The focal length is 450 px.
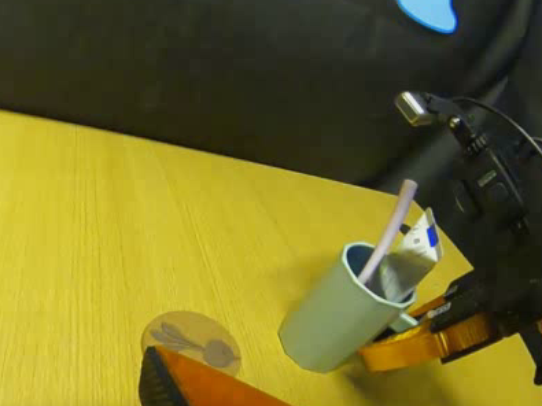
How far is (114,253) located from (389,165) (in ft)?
2.104

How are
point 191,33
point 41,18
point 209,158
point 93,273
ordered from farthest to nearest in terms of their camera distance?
point 209,158
point 191,33
point 41,18
point 93,273

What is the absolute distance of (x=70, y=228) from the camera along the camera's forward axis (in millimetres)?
366

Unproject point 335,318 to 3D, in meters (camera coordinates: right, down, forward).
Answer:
(0.060, 0.102, 0.348)

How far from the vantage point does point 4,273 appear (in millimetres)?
280

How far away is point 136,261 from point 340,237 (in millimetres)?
328

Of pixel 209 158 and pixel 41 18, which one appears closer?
pixel 41 18

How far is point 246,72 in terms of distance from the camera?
61.2 centimetres

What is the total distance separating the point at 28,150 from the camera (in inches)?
17.51

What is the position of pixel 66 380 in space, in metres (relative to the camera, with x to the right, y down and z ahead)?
(-0.116, 0.132, 0.238)

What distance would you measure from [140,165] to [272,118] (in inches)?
9.61

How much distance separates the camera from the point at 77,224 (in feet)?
1.231

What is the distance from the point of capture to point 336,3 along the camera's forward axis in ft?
1.975

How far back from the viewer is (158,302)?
0.343 metres

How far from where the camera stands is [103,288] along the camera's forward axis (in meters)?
0.325

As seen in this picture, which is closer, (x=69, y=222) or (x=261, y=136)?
(x=69, y=222)

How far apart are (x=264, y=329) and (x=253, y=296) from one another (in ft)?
0.143

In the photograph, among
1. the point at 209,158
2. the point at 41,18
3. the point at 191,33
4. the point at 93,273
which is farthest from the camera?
the point at 209,158

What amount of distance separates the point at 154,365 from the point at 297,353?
0.249m

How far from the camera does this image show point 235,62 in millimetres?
593

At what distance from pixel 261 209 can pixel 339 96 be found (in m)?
0.271

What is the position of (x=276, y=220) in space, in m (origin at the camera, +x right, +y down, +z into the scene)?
(0.008, 0.024, 0.573)

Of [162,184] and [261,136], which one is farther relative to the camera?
[261,136]
